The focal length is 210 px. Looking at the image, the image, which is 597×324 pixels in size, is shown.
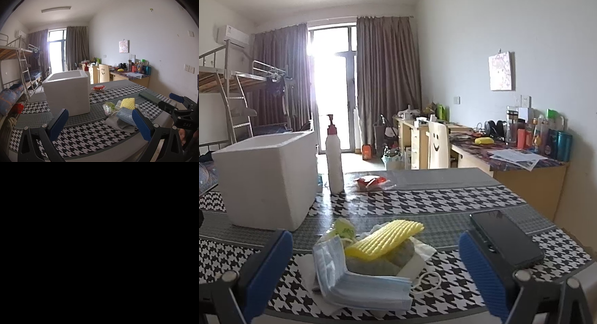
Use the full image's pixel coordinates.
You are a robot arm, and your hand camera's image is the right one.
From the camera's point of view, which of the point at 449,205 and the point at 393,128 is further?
the point at 393,128

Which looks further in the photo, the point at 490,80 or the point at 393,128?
the point at 393,128

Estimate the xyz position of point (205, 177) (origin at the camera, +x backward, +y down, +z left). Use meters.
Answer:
(-1.061, 0.091, 1.428)

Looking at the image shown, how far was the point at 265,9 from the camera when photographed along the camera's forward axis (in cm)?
252.9

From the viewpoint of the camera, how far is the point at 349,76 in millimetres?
3694

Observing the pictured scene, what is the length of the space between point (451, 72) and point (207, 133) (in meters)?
3.478

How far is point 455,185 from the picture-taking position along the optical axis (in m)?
0.554

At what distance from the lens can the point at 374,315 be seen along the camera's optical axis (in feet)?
0.603

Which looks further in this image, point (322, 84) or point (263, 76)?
point (322, 84)

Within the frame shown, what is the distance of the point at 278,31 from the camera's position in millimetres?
3046

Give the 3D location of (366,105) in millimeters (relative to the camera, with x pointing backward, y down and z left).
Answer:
(-3708, -1040, 562)

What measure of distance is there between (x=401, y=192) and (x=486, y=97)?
153.4cm

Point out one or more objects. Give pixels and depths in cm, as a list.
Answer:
- white pump bottle [333,158]: 47.7 cm
- yellow ribbed foam sheet [388,239]: 26.3 cm
- grey cloth [384,264]: 24.9 cm
- dark phone [505,239]: 29.5 cm
- table [442,203]: 45.7 cm
- white foam box [269,179]: 29.5 cm

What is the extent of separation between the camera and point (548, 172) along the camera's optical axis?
2.660 ft

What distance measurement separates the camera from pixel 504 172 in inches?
28.50

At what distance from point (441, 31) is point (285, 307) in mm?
3040

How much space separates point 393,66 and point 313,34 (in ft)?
5.799

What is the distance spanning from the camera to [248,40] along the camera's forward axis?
269.8cm
